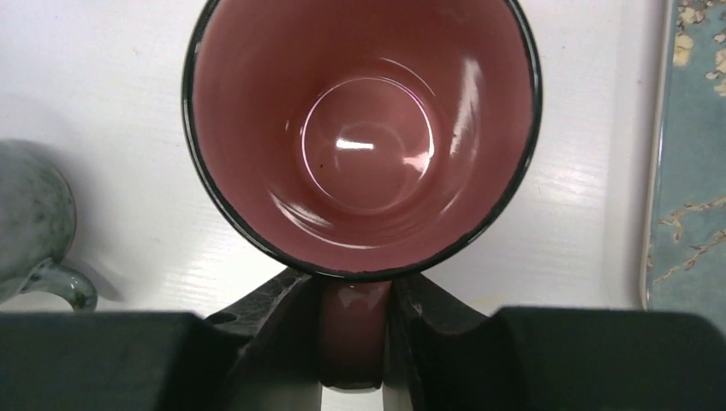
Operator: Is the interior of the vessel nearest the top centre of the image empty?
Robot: Yes, the interior of that vessel is empty.
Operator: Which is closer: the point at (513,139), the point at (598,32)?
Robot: point at (513,139)
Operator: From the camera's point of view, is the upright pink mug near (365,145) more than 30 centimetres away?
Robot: Nope.
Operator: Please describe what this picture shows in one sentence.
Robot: A dark gripper is positioned around the handle of a glossy reddish-pink cup with a dark rim on a white surface, with part of a grey-green mug to the left and a blue-green, tray-like object with brownish patches to the right.
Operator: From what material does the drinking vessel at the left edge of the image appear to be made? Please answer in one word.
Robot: Ceramic
